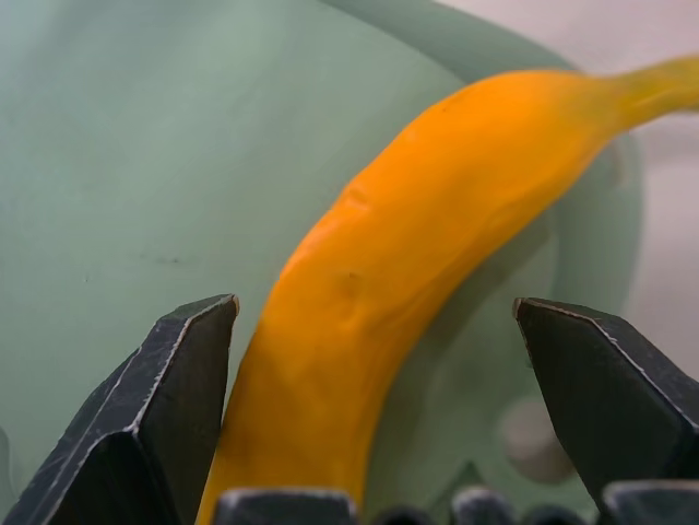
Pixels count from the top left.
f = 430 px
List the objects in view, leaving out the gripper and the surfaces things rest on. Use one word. Banana
Between the spot at x=287, y=432 and the spot at x=199, y=235, which is at greater depth? spot at x=199, y=235
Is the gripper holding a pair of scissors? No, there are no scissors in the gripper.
Looking at this photo, what's the depth of the spot at x=389, y=337, in millimetres? 88
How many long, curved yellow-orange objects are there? Just one
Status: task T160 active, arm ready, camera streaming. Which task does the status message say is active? The active task is T160.
